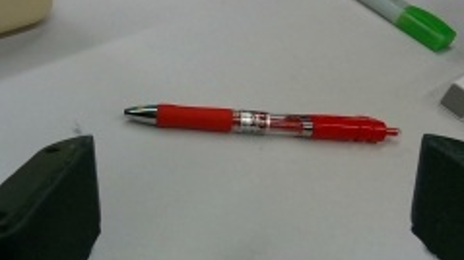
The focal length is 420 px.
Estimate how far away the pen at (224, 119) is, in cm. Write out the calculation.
Real size ≈ 14.9 cm
Opposite edges: (125, 113), (398, 131)
Size in pixels = sqrt((398 - 125)^2 + (131 - 113)^2) = 274 px
Depth = focal length * real size / size in pixels = 420 * 14.9 / 274 = 22.8 cm
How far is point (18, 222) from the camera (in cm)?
6.5
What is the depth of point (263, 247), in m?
0.176
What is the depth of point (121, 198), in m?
0.181
